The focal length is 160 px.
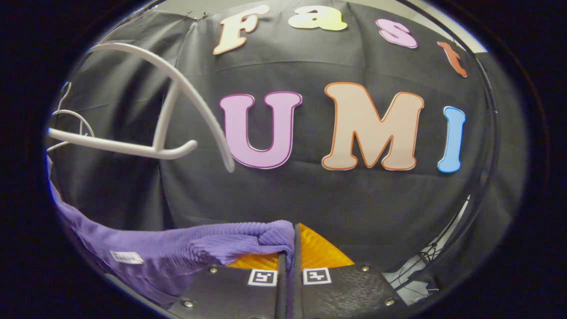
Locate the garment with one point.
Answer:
[188, 251]

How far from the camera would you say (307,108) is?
1.486ft

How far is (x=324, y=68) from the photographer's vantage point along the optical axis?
16.35 inches

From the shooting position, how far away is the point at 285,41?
0.433 m

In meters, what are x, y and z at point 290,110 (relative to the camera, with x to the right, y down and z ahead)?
(0.021, -0.170, 0.466)

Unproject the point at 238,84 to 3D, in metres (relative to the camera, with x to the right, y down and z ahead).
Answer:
(-0.164, -0.304, 0.501)

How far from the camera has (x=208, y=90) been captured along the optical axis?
1.742 ft

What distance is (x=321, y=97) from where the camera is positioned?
0.435m

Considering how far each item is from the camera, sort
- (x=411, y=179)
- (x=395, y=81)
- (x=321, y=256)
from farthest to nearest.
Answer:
(x=411, y=179) → (x=395, y=81) → (x=321, y=256)

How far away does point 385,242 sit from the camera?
1.500ft

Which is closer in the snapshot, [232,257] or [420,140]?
[232,257]

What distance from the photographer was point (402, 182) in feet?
1.388

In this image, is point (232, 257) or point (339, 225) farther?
point (339, 225)

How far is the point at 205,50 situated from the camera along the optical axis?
505mm

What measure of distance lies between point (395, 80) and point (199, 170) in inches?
31.09

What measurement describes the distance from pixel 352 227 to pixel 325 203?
0.152 m

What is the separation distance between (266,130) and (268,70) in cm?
24.1

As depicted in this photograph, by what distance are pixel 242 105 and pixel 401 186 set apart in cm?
62.9
